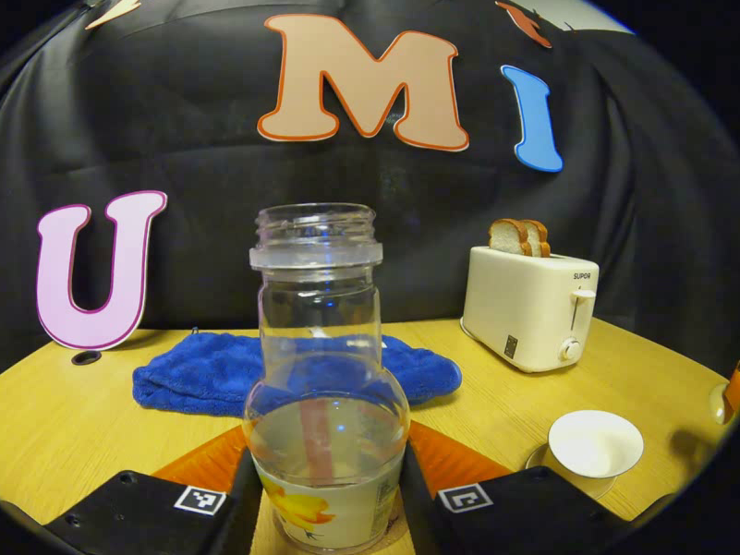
Of the point at column 402, row 178 and the point at column 326, row 301, which has the smaller depth?
point at column 326, row 301
Of the point at column 231, row 324 and the point at column 130, row 222, which has the smaller depth?
point at column 130, row 222
Of the point at column 409, row 316 and the point at column 421, row 477, which has the smaller depth?
point at column 421, row 477
Where along the depth axis is the point at column 378, row 158, counting from the camera (mm)? Number only.
508
Length of the straight line joining the point at column 231, row 324 and the point at column 409, row 316 (mm)? Number only.
371
From the point at column 326, row 301, how far is the point at column 421, row 477 (mm)? Number only.
75
